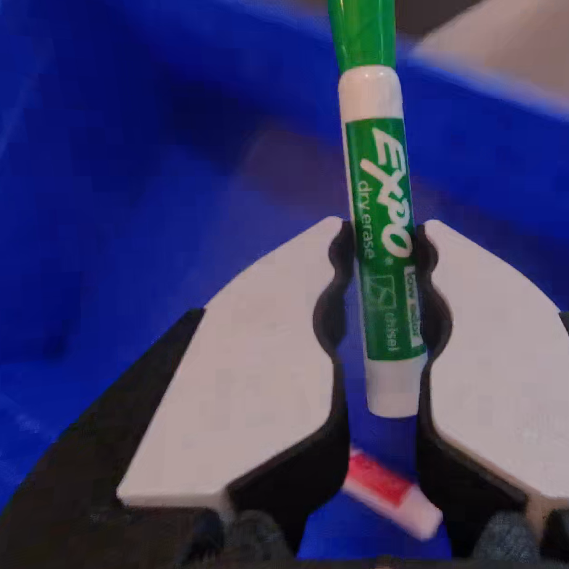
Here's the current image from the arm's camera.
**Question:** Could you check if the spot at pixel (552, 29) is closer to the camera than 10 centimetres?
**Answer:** No

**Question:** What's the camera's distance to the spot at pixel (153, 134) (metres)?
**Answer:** 0.313 metres

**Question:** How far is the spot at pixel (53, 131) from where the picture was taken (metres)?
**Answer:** 0.268 metres

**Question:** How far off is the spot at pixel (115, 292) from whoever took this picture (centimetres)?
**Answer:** 32.1 centimetres

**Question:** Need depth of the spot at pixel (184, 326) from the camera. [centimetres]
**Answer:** 9.7 centimetres

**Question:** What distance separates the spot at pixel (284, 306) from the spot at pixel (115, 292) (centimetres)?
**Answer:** 24.2 centimetres

